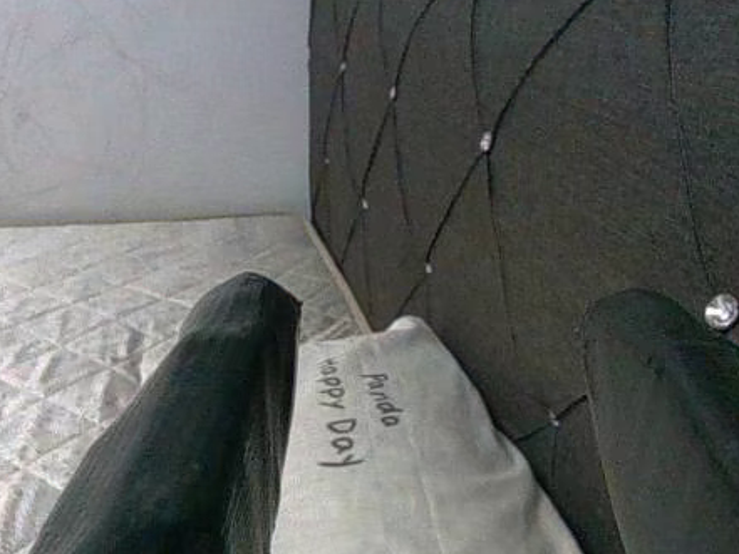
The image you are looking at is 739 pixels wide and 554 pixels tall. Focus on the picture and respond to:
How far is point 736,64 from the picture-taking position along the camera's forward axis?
333 millimetres

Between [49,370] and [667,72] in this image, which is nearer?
[667,72]

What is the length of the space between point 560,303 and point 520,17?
0.760ft

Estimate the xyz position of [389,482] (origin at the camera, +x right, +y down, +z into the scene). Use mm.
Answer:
(14, 141, 468)

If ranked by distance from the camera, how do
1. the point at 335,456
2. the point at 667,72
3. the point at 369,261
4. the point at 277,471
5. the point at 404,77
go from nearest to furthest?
1. the point at 277,471
2. the point at 667,72
3. the point at 335,456
4. the point at 404,77
5. the point at 369,261

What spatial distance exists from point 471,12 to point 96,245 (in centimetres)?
87.4

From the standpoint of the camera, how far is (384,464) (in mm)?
486

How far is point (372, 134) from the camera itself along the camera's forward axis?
3.039 ft

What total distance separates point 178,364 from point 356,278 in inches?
39.08

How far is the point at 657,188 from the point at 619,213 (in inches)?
1.58

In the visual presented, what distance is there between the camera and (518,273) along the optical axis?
22.26 inches

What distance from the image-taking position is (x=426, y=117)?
736 mm

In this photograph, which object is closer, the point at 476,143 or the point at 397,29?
the point at 476,143

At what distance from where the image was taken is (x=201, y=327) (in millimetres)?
82

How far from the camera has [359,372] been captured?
23.87 inches

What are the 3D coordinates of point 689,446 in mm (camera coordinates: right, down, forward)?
(33, 18, 70)

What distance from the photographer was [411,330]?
0.703 meters

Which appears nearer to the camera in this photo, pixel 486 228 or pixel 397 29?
pixel 486 228

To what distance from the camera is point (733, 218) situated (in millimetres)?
336

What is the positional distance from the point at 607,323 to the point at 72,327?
99.2 centimetres

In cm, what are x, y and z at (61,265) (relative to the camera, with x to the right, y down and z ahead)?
(-51.9, -2.0, 115.8)

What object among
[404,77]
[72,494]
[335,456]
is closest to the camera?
[72,494]

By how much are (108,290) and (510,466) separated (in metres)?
0.767
